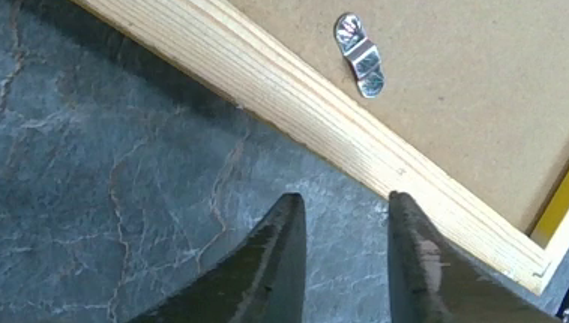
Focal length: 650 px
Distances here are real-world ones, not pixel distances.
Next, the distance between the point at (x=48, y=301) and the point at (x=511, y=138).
138 mm
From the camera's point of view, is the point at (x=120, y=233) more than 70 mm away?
yes
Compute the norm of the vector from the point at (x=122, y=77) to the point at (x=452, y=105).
91 mm
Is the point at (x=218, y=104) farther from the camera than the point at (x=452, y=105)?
no
